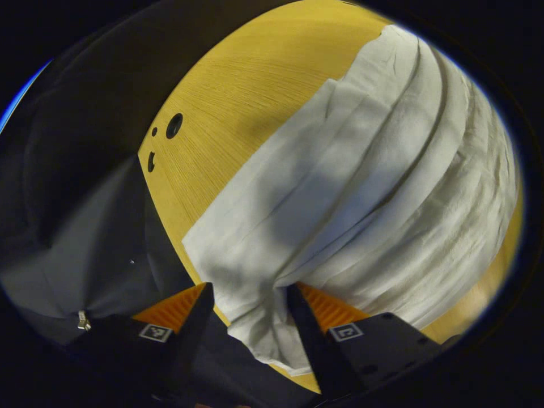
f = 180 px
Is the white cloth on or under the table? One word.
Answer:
On
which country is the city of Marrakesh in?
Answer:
Morocco
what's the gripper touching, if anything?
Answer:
a bunched edge of the white fabric
What is the depth value of the yellow wooden table near <239, 85>?
Answer:
20.8 cm
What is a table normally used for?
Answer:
It gives you a flat raised surface to put things on or work at.
What depth does the camera see the point at <332, 250> at?
Answer:
12.1 cm
